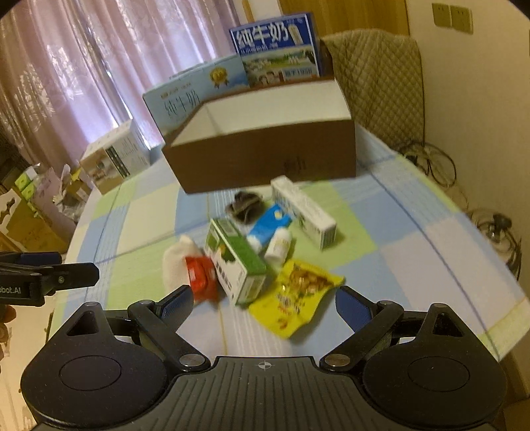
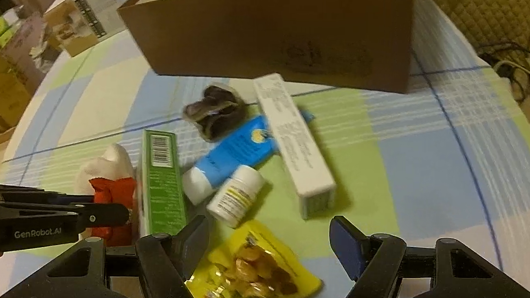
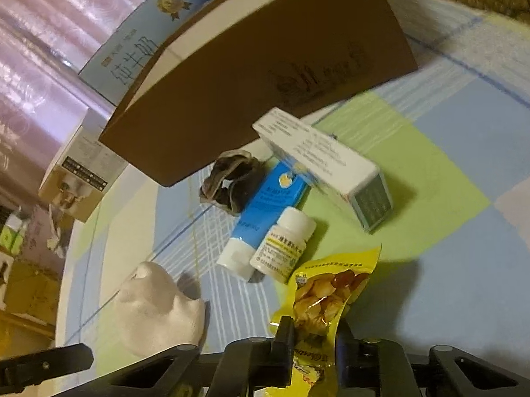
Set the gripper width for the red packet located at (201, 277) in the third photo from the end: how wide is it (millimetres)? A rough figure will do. 37 mm.
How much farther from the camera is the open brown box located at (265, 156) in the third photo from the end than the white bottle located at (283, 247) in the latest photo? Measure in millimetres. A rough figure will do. 192 mm.
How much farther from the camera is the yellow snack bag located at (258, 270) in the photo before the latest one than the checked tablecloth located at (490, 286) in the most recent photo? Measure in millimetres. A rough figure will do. 50 mm.
